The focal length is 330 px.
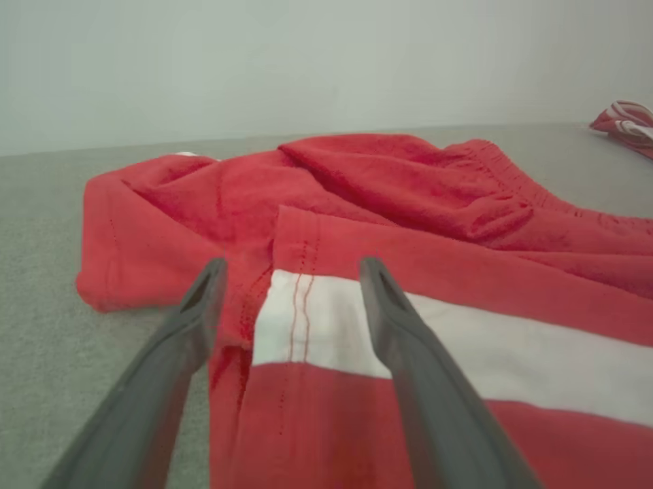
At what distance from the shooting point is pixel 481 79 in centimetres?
58.2

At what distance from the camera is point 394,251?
0.153m

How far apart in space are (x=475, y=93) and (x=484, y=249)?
0.538 m

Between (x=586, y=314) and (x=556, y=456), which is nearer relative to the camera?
(x=556, y=456)

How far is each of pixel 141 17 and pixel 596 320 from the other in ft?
1.619

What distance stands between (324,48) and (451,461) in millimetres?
509

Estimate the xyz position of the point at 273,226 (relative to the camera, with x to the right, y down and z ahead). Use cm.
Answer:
(-2.7, -0.9, 16.6)

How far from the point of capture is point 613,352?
0.463 ft

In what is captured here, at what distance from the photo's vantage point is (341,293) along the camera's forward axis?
0.130 m

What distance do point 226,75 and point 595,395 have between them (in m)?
0.479

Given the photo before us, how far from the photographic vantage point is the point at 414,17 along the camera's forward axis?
481mm

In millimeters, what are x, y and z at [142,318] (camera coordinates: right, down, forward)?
(-84, 34, 140)

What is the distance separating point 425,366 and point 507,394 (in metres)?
0.069

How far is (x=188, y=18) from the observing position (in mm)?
380

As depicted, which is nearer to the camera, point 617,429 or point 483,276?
point 617,429

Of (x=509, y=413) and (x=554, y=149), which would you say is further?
(x=554, y=149)

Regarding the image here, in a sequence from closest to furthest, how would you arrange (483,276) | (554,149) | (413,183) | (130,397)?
(130,397), (483,276), (413,183), (554,149)

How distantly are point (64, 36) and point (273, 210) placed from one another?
1.275 ft

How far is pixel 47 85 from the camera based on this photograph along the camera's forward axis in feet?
1.178

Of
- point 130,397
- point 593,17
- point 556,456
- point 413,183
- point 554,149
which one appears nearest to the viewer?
point 130,397

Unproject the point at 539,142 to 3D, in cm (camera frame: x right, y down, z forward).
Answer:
(23.6, -11.3, 38.8)

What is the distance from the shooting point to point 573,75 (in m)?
0.645

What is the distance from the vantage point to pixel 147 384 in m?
0.061
